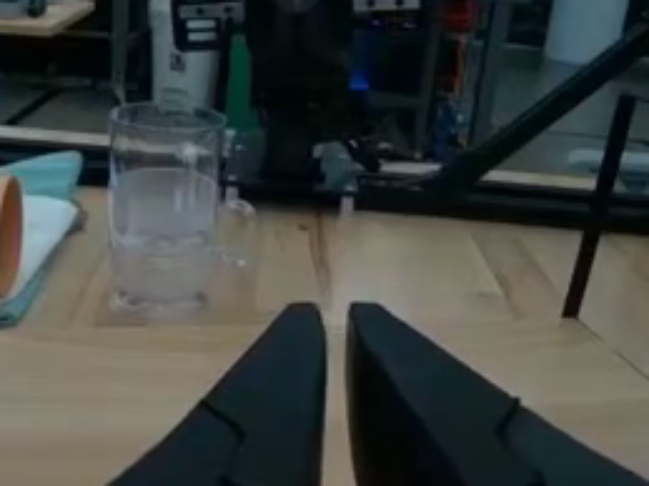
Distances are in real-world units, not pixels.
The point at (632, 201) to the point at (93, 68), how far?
Around 4930mm, point to point.
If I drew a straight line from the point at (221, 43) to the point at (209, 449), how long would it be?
About 568mm apart.
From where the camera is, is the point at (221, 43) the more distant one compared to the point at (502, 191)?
no
